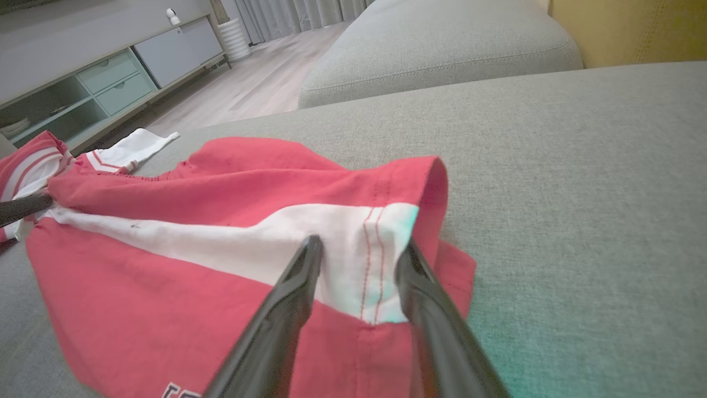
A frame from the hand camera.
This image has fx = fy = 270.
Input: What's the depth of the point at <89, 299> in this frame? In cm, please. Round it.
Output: 15 cm
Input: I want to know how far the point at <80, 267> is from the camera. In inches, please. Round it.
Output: 7 in
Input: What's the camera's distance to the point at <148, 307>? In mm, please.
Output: 142 mm
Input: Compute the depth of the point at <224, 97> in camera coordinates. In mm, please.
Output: 2073 mm
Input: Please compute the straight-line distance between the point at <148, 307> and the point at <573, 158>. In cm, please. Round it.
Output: 27 cm
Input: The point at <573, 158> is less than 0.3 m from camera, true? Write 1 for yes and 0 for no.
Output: 1
